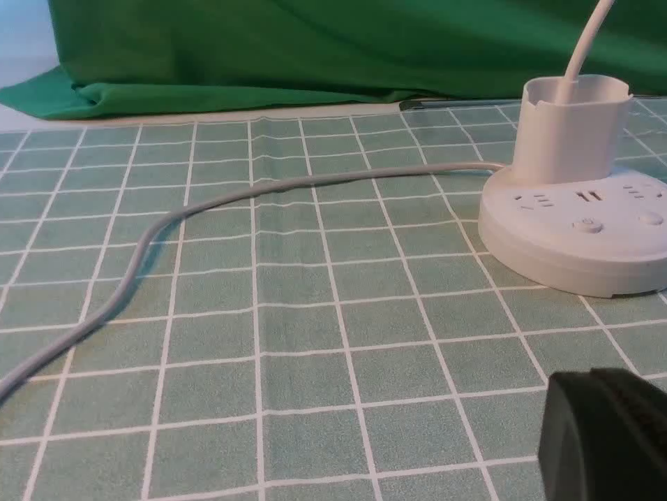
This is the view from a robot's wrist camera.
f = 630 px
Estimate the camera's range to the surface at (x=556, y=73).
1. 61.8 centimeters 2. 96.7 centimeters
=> 1
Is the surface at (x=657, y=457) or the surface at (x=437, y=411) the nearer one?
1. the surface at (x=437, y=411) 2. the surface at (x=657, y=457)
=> 2
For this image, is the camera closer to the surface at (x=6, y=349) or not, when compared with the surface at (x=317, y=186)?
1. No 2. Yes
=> 2
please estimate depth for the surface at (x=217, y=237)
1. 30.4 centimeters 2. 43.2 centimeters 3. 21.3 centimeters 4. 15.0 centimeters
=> 2
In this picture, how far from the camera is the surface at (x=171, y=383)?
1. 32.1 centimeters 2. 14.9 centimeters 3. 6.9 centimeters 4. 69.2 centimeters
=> 1
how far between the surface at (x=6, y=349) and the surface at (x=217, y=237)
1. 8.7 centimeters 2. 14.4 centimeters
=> 2
